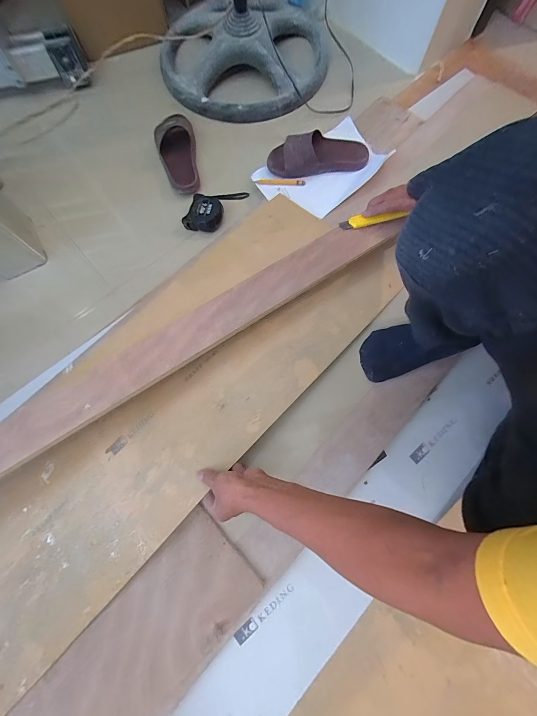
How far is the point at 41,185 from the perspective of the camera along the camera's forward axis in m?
1.014

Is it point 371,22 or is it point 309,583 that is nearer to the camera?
point 309,583

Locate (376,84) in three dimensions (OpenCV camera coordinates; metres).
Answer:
(0.295, -0.744, 0.806)

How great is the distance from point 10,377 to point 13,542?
1.066ft

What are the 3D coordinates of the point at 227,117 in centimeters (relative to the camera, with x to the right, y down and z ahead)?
(-11.0, -63.8, 78.5)

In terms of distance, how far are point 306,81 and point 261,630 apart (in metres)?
1.230

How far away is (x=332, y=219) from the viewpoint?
2.228 feet

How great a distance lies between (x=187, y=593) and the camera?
0.474 metres

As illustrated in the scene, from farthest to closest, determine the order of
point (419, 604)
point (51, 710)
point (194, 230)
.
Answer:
point (194, 230)
point (51, 710)
point (419, 604)

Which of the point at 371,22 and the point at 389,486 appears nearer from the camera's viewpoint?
the point at 389,486

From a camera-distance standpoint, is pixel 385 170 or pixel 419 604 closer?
pixel 419 604

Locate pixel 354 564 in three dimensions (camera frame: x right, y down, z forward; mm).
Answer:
(78, 189, 270)

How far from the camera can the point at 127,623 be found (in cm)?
46.3

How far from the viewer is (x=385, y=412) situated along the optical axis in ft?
1.828

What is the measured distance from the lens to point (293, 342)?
0.568 meters

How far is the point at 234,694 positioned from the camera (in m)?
0.465

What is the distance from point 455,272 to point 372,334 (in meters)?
0.365

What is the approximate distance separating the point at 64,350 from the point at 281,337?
501 mm

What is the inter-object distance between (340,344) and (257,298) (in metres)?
0.185

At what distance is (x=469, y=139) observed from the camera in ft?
2.473

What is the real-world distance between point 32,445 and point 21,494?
15.3cm

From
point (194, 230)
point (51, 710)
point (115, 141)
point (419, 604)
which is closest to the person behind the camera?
point (419, 604)

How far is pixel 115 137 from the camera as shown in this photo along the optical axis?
92.2 centimetres
